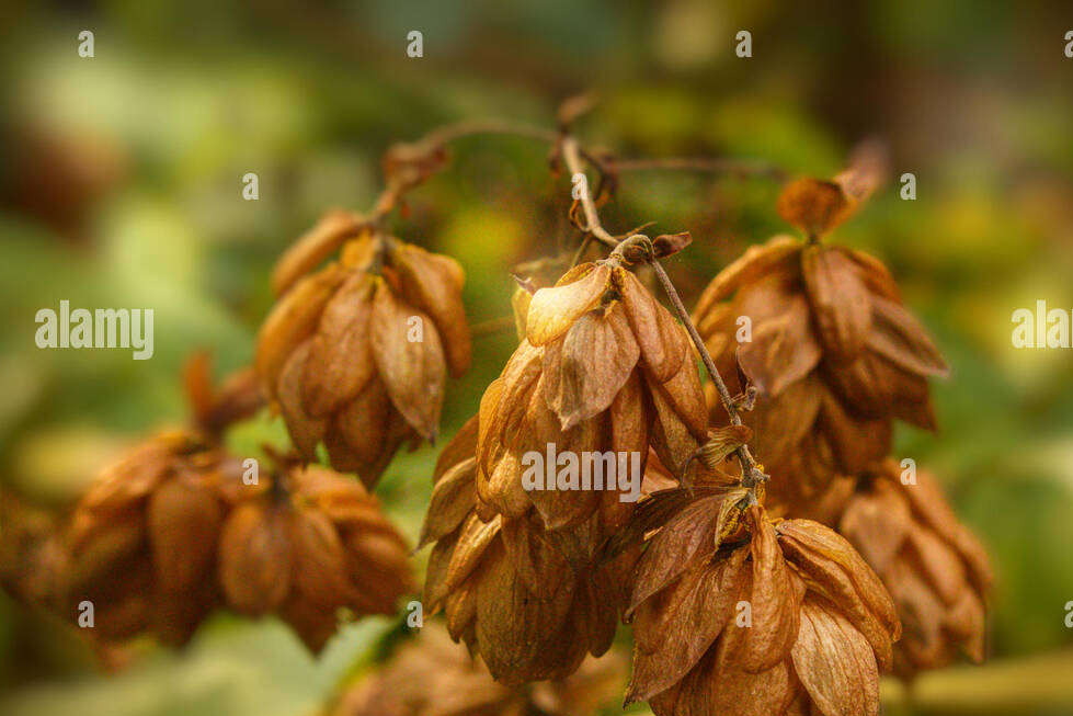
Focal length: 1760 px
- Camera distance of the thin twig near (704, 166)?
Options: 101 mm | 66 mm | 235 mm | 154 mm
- 235 mm
